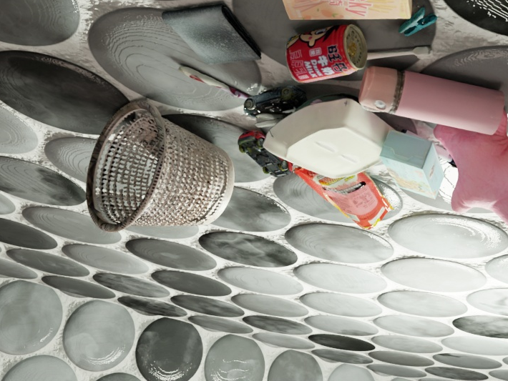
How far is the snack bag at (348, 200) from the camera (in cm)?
125.3
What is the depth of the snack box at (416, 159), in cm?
109.1
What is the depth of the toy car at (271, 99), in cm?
102.8
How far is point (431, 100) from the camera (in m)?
0.906
